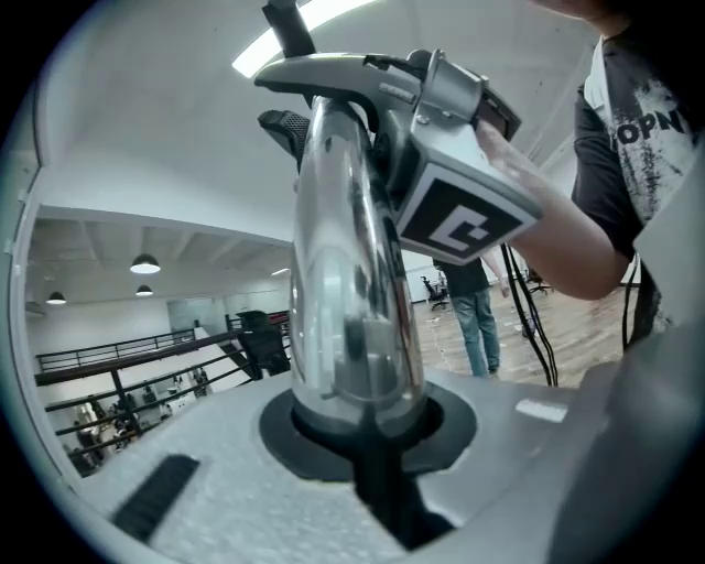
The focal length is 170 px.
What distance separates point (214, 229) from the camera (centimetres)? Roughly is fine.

139 centimetres

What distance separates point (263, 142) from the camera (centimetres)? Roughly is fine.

199 centimetres

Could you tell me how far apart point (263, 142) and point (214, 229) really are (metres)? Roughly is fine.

1.73 metres

